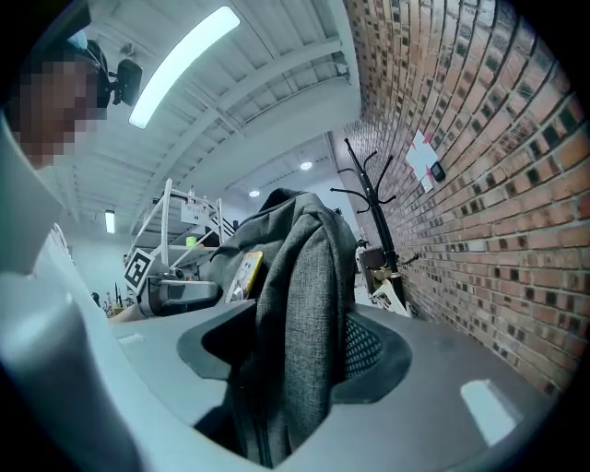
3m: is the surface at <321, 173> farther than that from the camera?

Yes.

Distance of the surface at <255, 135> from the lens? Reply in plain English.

Measured from the camera, the surface at <255, 135> is 1.40m away.

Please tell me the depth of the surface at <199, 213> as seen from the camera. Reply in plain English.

In camera coordinates, the surface at <199, 213> has a depth of 1.18m.

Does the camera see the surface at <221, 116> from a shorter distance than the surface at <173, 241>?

Yes.

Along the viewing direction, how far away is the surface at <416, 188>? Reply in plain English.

The range from the camera to the surface at <416, 188> is 0.82m.

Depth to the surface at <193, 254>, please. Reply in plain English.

The camera is separated from the surface at <193, 254> by 1.22m.

